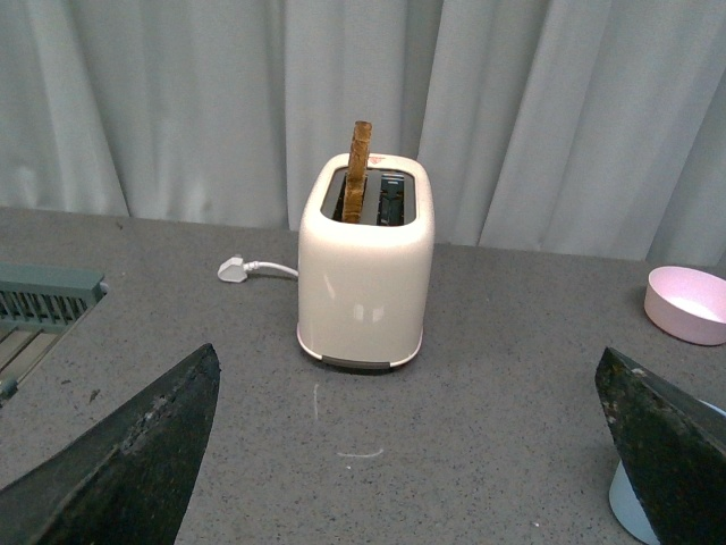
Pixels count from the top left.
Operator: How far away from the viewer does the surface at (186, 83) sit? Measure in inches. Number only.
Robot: 24.8
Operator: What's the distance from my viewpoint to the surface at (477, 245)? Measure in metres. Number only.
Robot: 0.723
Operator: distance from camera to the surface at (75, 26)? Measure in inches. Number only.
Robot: 23.3
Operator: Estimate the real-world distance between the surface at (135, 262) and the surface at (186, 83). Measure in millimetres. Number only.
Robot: 261
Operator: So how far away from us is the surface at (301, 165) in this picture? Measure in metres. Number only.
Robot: 0.672
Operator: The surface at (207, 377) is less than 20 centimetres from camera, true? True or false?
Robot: true
